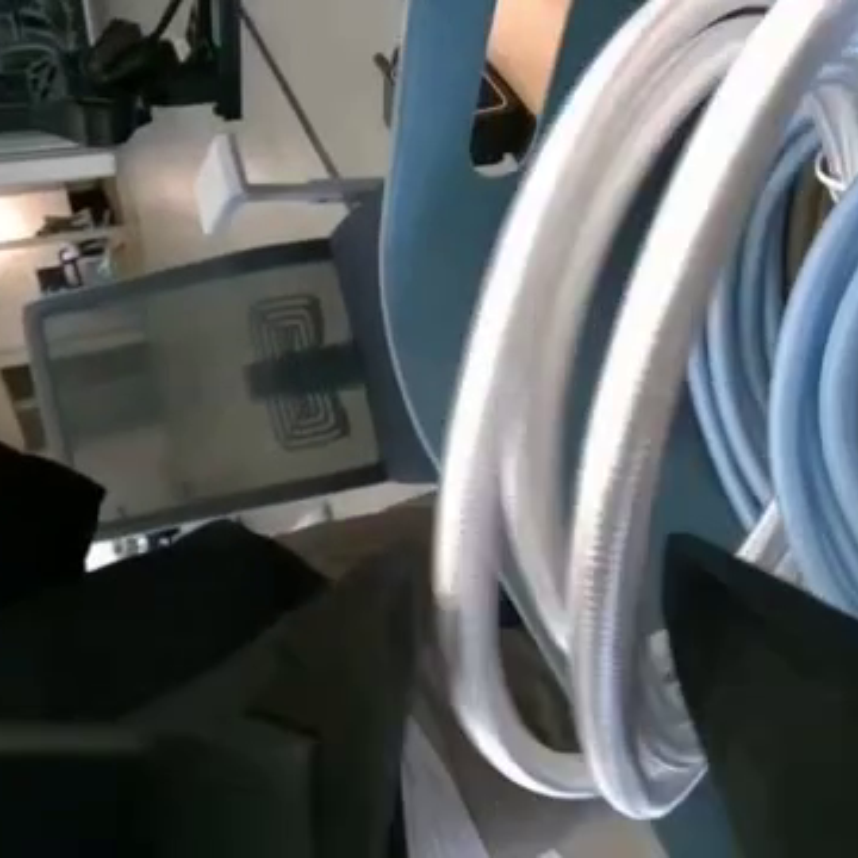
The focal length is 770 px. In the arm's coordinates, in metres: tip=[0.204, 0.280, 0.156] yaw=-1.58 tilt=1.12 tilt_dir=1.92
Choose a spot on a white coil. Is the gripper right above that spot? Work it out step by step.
White coil: pixel (523, 454)
Spot straight below the gripper: (537, 565)
Error right in the image ≈ -0.006 m
Error up in the image ≈ 0.016 m
Image right, in the arm's axes = (cos(yaw), sin(yaw)) = (cos(-1.58), sin(-1.58)) = (-0.009, -1.000)
Image up, in the arm's axes = (-sin(yaw), cos(yaw)) = (1.000, -0.009)
Move = error right × image right + error up × image up = -0.006 × (-0.009, -1.000) + 0.016 × (1.000, -0.009) = (0.016, 0.006) m
New position = tip + move = (0.204, 0.280) + (0.016, 0.006) = (0.220, 0.286) m
Distance to move = √(0.016² + 0.006²) = 0.017 m
Lined up (within 0.02 m)? 0.017 < 0.02, so yes
